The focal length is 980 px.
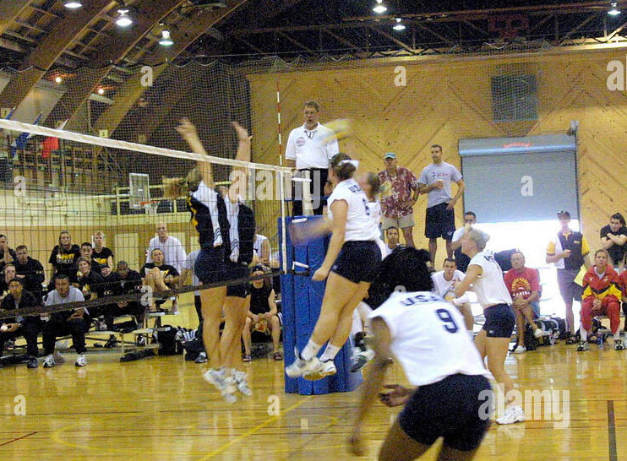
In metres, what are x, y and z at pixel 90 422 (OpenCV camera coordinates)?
(-2.14, 1.85, 9.35)

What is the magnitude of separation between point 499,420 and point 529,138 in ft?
58.1

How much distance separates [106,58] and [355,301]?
747 inches

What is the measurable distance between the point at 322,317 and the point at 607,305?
7.64 m

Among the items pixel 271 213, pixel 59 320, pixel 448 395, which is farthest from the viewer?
pixel 271 213

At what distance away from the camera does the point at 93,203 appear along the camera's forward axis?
794 inches

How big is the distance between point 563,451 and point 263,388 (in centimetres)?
464

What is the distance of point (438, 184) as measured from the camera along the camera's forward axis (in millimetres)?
13970

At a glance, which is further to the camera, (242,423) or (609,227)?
(609,227)

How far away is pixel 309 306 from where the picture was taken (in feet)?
33.8

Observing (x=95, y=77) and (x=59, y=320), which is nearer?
(x=59, y=320)

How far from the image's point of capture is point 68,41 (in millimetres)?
23435

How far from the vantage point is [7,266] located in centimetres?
1405

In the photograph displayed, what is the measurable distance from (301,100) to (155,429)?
18056 millimetres

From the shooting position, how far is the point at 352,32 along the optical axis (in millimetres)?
27745

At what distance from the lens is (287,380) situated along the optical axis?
35.2ft

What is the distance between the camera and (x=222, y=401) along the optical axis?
1030 centimetres

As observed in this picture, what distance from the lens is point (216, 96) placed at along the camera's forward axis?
19956 millimetres

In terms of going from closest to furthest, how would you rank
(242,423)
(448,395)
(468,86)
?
(448,395) → (242,423) → (468,86)

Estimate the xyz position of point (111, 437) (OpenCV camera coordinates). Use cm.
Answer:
(-177, 182, 852)

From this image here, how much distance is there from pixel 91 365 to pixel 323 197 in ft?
18.8

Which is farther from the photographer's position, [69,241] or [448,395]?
[69,241]

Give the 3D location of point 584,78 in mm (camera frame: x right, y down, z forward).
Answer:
(6945, -3917, 25421)
